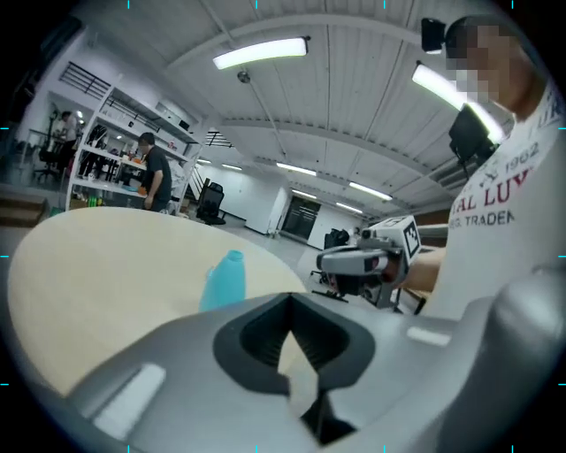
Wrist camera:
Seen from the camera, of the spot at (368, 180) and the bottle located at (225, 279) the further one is the spot at (368, 180).
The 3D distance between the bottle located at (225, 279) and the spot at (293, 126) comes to 3.00 m.
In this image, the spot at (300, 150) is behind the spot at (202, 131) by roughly 0.93 m.
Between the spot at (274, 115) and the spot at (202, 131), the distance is 1.69 m.
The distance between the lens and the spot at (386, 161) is 2.25 m.
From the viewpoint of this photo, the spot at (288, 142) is 3.11 m away.
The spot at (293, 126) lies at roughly 2.32 m from the camera.
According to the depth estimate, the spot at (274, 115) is 2.23 m from the camera.
